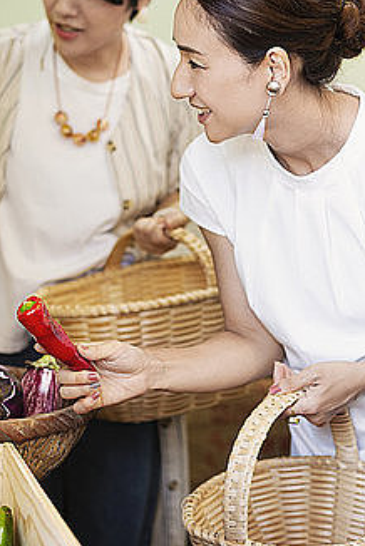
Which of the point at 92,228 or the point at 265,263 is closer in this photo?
the point at 265,263

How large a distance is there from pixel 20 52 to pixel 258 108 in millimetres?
942

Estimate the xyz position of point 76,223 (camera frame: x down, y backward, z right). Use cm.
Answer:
(-10, -250, -22)

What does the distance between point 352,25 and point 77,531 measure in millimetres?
1338

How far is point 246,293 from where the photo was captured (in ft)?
6.41

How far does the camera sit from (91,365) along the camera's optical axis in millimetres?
1786

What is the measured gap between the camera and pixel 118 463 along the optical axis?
8.58 feet

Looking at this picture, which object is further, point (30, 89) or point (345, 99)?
point (30, 89)

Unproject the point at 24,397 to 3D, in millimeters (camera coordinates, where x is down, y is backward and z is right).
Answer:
(182, -1731, -230)

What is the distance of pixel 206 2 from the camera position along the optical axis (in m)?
1.73

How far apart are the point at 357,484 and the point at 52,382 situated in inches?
20.1

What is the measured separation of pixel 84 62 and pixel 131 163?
0.23 meters

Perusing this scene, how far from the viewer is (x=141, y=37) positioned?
103 inches

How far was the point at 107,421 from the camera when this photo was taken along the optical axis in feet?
8.43

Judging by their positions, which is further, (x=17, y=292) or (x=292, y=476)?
(x=17, y=292)

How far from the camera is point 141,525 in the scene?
8.70ft

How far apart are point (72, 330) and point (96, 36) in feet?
2.07

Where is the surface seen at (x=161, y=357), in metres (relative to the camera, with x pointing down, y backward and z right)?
(0.14, -1.91, -0.03)

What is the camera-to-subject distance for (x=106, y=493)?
2618mm

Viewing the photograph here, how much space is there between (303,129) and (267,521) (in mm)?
622

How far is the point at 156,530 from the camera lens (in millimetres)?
2774
